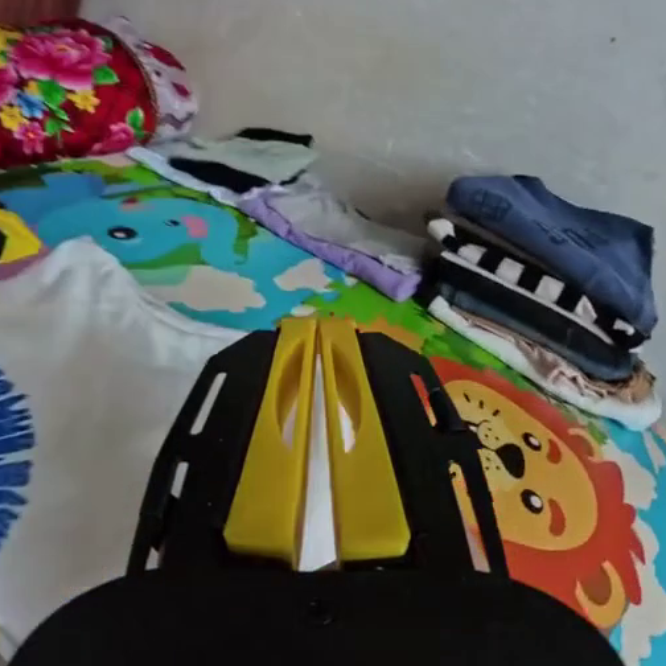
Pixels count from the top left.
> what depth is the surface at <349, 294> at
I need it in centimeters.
About 72.5 centimeters
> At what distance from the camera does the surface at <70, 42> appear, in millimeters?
About 777 millimeters
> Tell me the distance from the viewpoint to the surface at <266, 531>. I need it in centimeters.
About 6.1 centimeters
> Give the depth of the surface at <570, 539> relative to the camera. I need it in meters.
About 0.385 meters
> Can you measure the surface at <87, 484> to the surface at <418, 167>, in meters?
About 1.110 meters
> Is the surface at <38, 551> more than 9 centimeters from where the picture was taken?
Yes
